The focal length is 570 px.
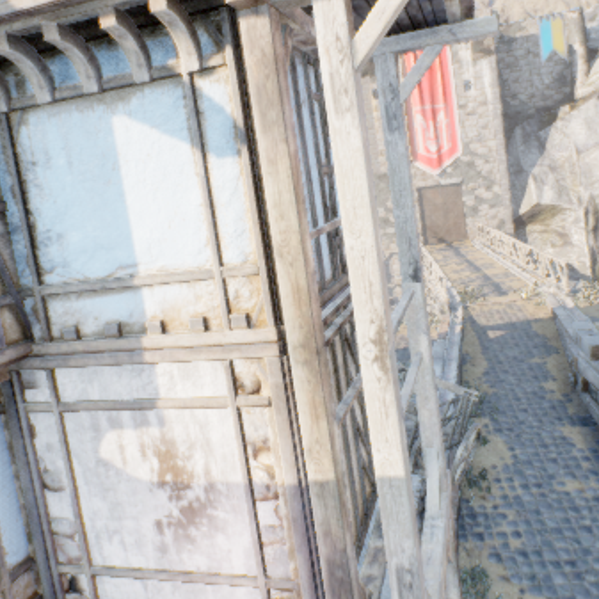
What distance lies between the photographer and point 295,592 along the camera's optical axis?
18.4ft

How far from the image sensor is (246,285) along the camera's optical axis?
16.6 feet

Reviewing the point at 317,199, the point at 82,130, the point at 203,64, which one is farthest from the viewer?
the point at 317,199

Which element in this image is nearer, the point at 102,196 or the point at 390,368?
the point at 390,368

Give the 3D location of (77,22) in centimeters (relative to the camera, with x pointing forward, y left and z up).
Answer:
(474, 191, 240)

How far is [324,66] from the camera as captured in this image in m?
4.24

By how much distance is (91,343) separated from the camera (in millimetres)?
5654

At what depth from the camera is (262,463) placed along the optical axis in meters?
5.44

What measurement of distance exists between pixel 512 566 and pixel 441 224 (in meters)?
30.0

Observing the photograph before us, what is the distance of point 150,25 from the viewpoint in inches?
187

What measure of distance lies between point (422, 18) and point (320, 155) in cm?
190

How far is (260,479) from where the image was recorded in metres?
5.48

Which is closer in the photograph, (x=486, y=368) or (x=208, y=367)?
(x=208, y=367)

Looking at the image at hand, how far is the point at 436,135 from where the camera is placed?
36.7 metres

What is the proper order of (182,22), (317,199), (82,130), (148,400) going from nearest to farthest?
(182,22) → (82,130) → (148,400) → (317,199)

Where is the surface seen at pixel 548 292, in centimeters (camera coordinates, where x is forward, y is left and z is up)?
(2088, -924, 35)

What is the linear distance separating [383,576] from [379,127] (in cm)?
3445

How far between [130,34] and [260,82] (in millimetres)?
1193

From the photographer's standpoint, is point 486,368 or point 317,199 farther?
point 486,368

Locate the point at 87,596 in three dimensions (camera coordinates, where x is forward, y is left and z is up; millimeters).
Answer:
(6470, 2246, -3125)

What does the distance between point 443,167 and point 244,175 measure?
3477 cm

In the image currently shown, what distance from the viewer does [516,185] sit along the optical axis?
38077 millimetres

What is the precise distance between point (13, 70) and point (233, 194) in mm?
2507
